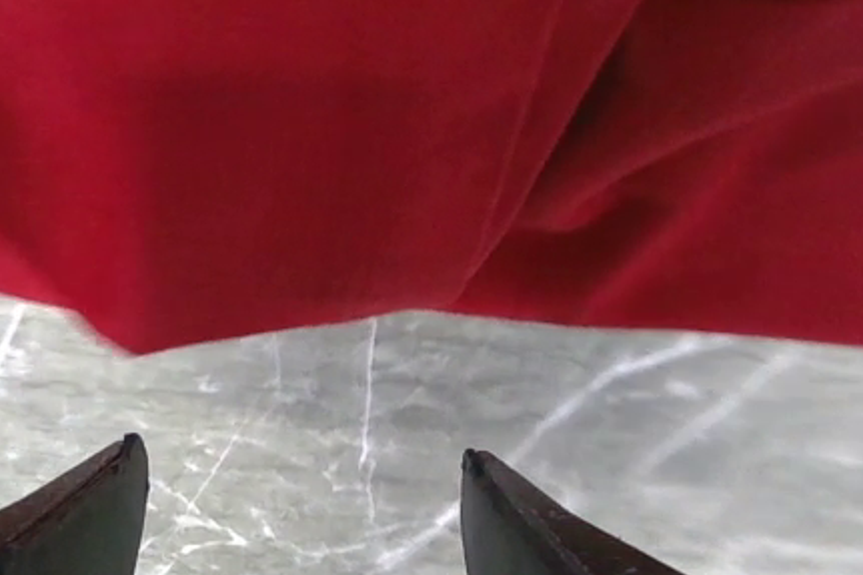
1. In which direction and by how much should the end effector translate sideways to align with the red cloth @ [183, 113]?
17 millimetres to the left
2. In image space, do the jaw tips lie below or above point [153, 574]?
above
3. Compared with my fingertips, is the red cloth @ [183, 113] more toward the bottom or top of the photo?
top
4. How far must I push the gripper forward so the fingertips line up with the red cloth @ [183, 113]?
about 24 millimetres
